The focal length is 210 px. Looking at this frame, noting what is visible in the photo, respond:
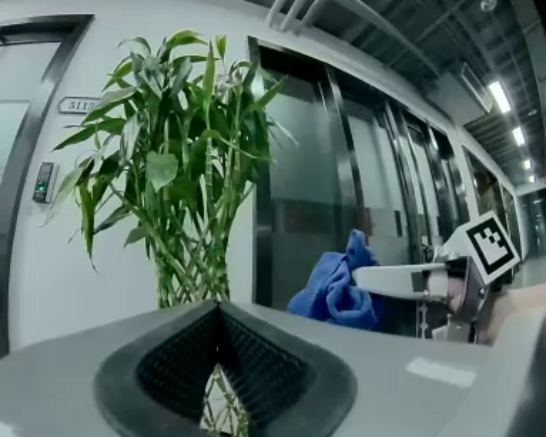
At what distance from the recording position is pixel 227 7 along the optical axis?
1.29 metres

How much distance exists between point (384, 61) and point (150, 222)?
317.1 cm

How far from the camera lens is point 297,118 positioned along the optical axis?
1434 mm

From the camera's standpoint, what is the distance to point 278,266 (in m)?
1.14

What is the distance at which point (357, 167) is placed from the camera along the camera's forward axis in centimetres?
148.0

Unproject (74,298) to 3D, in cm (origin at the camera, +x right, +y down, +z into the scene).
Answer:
(-75.9, 35.0, 60.5)

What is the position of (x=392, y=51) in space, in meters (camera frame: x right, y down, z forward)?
(1.558, -1.906, 2.112)

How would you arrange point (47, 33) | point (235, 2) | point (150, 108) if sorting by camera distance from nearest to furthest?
point (150, 108), point (47, 33), point (235, 2)

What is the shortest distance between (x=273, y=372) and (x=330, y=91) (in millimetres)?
1876

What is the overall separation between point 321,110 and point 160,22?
1.35 meters

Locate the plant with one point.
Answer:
(180,167)

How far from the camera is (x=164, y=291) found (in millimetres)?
493

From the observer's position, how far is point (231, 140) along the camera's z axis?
0.56m

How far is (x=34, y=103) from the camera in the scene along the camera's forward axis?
56.4cm

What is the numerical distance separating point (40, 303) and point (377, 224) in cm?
204.8

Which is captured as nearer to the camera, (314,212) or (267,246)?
(267,246)

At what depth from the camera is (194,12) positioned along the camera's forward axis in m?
1.12

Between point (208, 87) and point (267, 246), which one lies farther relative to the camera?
point (267, 246)
